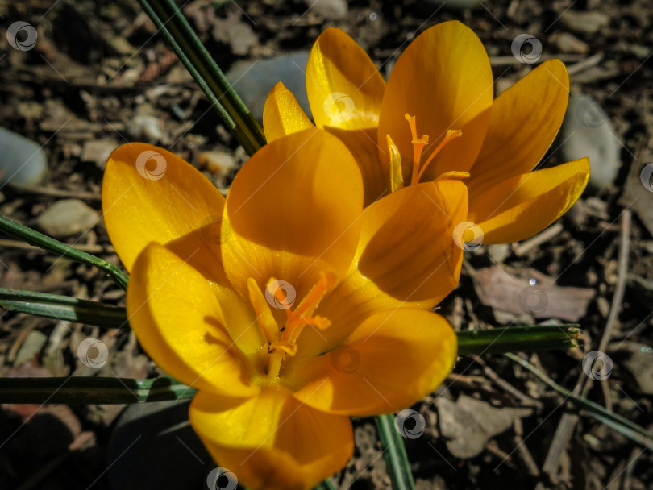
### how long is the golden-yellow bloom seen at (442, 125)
About 4.9 cm.

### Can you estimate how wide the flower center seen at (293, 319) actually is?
About 1.2 cm.

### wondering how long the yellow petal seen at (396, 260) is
About 3.2 cm.

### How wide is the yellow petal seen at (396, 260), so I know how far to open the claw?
About 1.5 cm.

